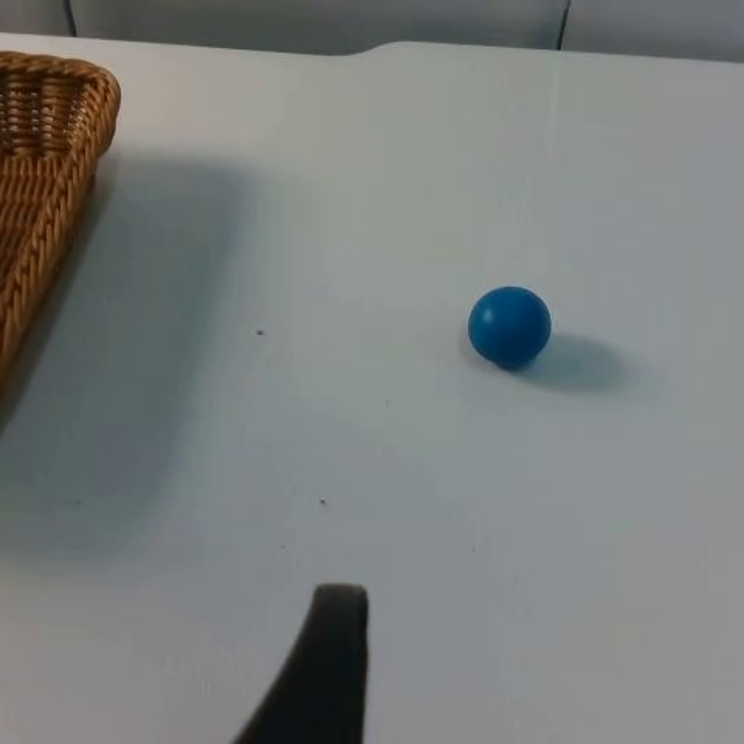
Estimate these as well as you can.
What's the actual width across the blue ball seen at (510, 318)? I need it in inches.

1.7 inches

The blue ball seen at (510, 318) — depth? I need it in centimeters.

49.1 centimeters

